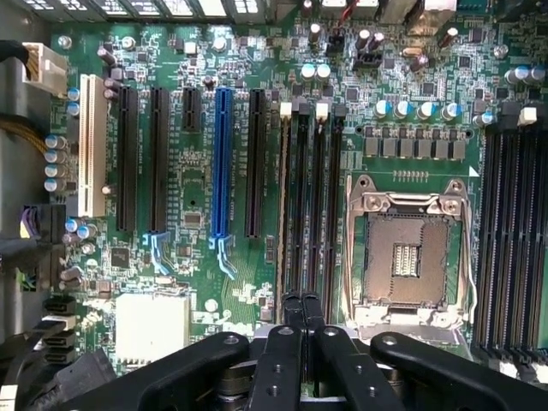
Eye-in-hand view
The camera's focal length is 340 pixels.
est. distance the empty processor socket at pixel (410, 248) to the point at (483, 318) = 6.2cm.
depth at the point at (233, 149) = 21.2cm.
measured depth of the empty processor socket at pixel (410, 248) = 20.7cm.
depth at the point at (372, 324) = 20.8cm.
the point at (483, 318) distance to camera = 20.5cm.
